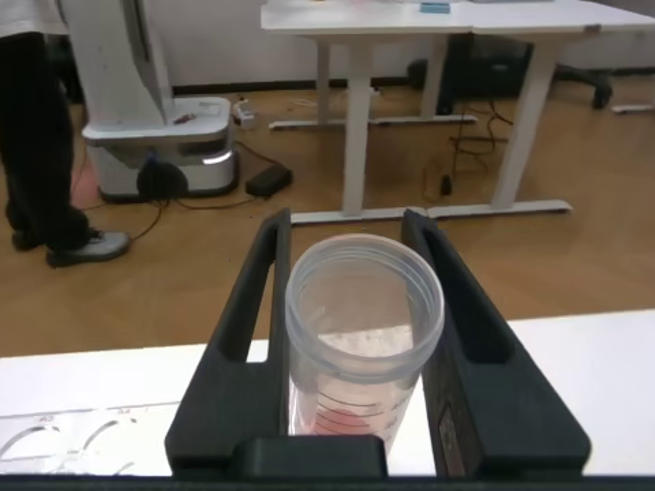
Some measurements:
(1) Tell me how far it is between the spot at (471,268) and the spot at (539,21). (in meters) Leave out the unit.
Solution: 0.78
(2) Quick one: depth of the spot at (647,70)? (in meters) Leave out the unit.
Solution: 3.31
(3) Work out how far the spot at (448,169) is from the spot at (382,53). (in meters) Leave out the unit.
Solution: 1.37
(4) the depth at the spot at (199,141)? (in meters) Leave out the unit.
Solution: 1.71
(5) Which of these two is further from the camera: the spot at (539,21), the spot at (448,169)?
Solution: spot at (448,169)
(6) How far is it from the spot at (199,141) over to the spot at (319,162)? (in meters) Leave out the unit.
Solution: 0.62
